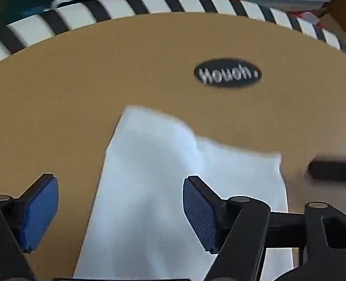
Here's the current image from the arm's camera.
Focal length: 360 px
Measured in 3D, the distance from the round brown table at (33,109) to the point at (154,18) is 15.6cm.
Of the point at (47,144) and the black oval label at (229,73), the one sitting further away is the black oval label at (229,73).
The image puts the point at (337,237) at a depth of 9.0cm.
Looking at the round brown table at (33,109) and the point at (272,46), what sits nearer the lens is the round brown table at (33,109).
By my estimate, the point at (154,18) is 32.9cm from the camera.
